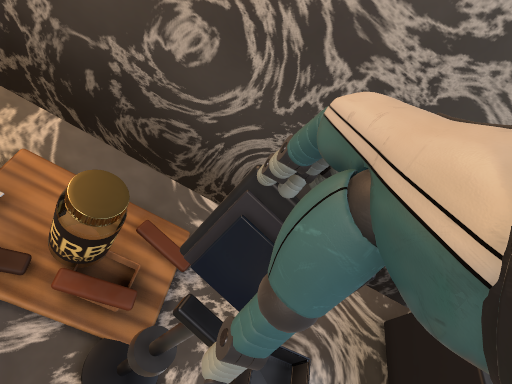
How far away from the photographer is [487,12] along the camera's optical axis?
2.696 ft

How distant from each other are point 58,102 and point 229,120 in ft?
2.17

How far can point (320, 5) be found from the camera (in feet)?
2.88

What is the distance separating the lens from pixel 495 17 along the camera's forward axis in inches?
32.52

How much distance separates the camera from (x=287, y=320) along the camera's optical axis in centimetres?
10.7

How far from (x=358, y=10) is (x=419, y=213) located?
0.96 m

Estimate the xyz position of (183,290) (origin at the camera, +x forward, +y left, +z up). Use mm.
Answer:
(631, 135, -184)

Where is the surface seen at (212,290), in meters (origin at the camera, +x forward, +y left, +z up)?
(0.663, 0.085, -0.193)

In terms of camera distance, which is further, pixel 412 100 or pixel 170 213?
pixel 412 100

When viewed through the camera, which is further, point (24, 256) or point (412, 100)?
point (412, 100)

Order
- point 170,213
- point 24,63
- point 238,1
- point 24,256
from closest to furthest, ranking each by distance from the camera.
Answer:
point 24,256 < point 170,213 < point 238,1 < point 24,63

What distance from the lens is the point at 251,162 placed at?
130.9 cm

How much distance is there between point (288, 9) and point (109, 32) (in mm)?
553

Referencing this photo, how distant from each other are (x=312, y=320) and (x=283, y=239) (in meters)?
0.03

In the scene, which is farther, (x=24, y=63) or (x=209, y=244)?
(x=24, y=63)

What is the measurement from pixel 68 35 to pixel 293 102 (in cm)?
74.2

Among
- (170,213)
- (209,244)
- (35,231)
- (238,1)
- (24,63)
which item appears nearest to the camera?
(209,244)

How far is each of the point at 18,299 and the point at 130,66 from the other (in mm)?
847

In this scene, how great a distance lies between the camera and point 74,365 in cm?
48.5

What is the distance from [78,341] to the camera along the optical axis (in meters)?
0.50

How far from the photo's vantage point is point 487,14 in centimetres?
82.5

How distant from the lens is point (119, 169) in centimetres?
69.5

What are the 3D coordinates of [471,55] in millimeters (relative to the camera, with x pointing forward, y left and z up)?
(896, -571, 361)
